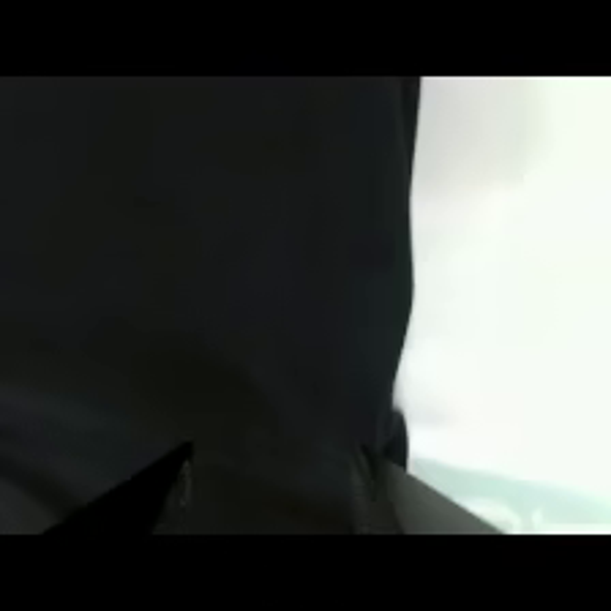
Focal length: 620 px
At what distance from the camera does the point at x=175, y=230 appear (centimetres)? No need to be exact. Say it as you would aloud. Answer: Twenty-one centimetres
What's the depth to the point at x=334, y=358 (centimetres)? No need to be exact. Say it as you would aloud. Answer: Twenty-two centimetres
What's the as-the-crow-flies distance from the point at x=606, y=249 to the point at x=508, y=454 (centimetres)? No need to be exact. Say it as you would aloud. Answer: Eight centimetres
Compute the depth of the point at x=350, y=345 in camera coordinates. I need it in centimetres. No need to be exact. Say it as you would aloud. Answer: Twenty-one centimetres
Would you say the point at x=606, y=249 sits under 30 centimetres away from the camera? Answer: Yes
